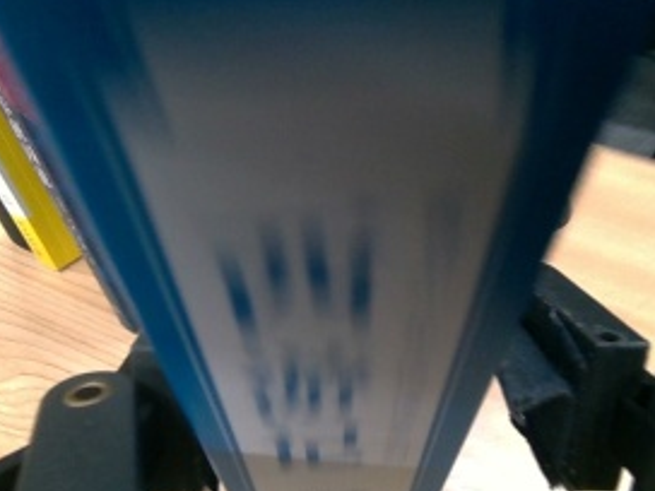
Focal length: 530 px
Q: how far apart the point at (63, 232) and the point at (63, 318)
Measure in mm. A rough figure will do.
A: 46 mm
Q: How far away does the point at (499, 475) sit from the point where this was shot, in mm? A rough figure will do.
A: 210 mm
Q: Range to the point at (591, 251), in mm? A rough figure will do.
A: 297 mm
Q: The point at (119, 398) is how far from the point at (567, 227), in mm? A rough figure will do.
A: 299 mm
